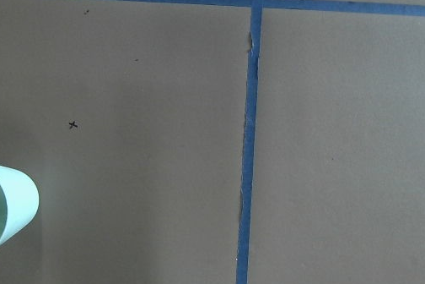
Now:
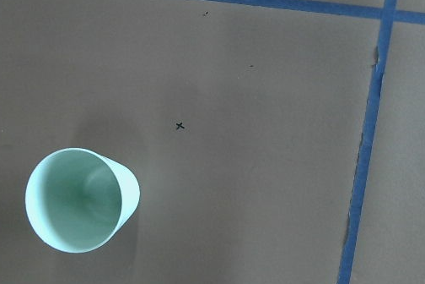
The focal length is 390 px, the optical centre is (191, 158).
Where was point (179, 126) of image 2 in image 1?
[72, 125]
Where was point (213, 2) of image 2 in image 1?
[93, 0]
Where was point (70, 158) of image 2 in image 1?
out of view
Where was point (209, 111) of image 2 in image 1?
[100, 107]
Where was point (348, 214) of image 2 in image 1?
[241, 191]
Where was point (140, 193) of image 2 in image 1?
[39, 195]
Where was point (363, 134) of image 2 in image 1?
[246, 115]
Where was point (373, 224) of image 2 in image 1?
[263, 197]
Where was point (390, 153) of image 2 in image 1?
[272, 130]
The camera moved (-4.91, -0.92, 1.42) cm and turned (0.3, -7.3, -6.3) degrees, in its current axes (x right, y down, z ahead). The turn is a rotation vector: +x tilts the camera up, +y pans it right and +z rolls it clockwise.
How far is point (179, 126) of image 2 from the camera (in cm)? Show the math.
In image 1: (72, 125)
Lens distortion: small
With the camera's turn undone = (72, 125) rotated by (-0.3, 7.3, 6.3) degrees = (129, 118)
Parallax in x = 129 − 179 = -50 px
Pixels from centre = 129 − 191 = -62 px
Depth = (focal length × move right − pixels from centre × move ahead) ÷ parallax = (390 × (-4.91) − (-62) × 1.42) ÷ (-50) = (-1914.9 − (-88.04)) ÷ (-50) = -1826.86 ÷ (-50) = 36.5 cm
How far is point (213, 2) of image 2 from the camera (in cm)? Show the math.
In image 1: (93, 0)
Lens distortion: small
With the camera's turn undone = (93, 0) rotated by (-0.3, 7.3, 6.3) degrees = (162, -1)
Parallax in x = 162 − 213 = -51 px
Pixels from centre = 162 − 191 = -29 px
Depth = (focal length × move right − pixels from centre × move ahead) ÷ parallax = (390 × (-4.91) − (-29) × 1.42) ÷ (-51) = (-1914.9 − (-41.18)) ÷ (-51) = -1873.72 ÷ (-51) = 36.7 cm
